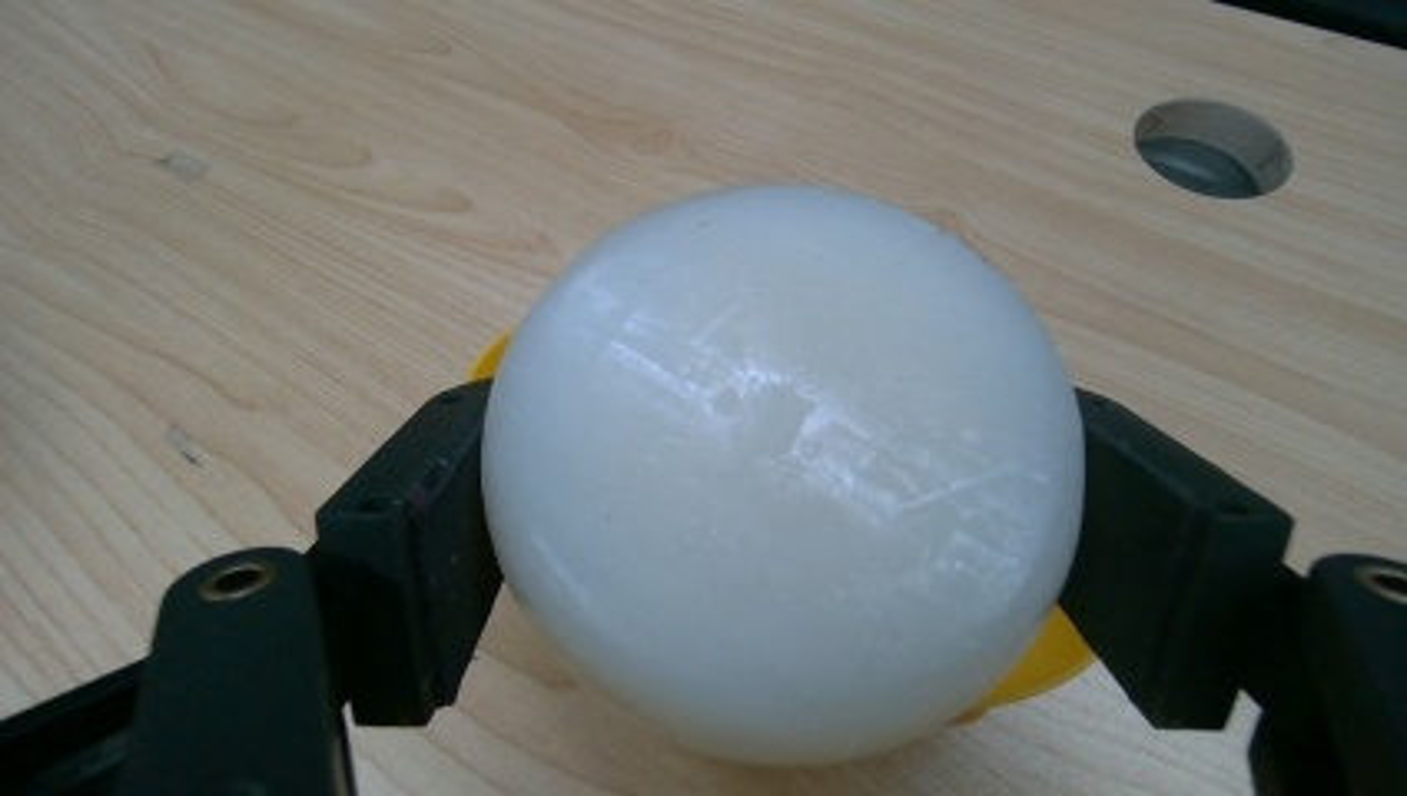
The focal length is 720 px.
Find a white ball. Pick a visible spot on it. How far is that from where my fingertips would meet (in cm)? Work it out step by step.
Where the fingertips would meet: at (759, 439), depth ≈ 11.2 cm
White ball: at (784, 442), depth ≈ 7.0 cm
Ahead = object depth − fingertip depth = 7.0 − 11.2 = -4.2 cm
Right of the fingertips ≈ -0.1 cm
Down from the fingertips ≈ -0.2 cm
Distance = √(ahead² + right² + down²) = √((-4.2)² + (-0.1)² + (-0.2)²) = 4.2 cm
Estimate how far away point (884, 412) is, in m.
0.071
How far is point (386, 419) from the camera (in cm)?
20.9
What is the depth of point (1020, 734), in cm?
15.9
